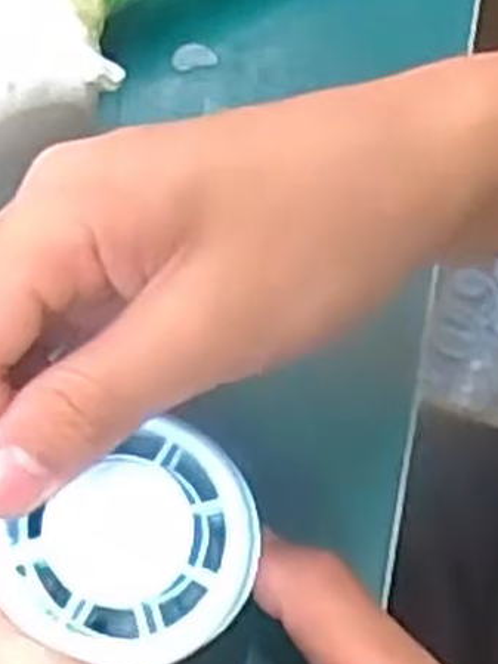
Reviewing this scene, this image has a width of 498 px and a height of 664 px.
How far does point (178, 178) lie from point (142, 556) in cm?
8.2

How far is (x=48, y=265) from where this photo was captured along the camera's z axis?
0.776 ft

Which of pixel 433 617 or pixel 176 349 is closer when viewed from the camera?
pixel 176 349

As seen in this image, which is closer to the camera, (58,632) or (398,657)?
(58,632)

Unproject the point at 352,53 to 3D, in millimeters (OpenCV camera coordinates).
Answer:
(36, -97, 396)

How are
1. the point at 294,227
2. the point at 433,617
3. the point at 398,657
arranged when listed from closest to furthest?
the point at 294,227
the point at 398,657
the point at 433,617

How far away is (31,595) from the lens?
244mm

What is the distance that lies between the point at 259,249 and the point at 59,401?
5.3 centimetres

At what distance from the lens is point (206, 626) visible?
24.5cm

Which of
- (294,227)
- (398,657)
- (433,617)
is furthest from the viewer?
(433,617)

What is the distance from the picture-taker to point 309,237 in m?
0.235

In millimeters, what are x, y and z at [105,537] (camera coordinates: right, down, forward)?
(-31, 44, 249)

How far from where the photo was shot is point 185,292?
0.766 feet

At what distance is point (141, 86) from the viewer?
36.8 centimetres

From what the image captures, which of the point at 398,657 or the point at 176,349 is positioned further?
the point at 398,657

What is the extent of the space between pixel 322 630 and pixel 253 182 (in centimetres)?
10.3

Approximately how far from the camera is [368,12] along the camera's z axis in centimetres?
40.2

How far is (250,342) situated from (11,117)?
0.343 ft

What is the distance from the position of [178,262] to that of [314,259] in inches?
1.11

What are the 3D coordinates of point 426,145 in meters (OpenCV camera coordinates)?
(0.037, -0.039, 0.239)

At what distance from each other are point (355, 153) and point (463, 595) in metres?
0.318

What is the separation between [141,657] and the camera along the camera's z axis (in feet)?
0.790

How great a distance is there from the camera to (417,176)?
24.0 cm
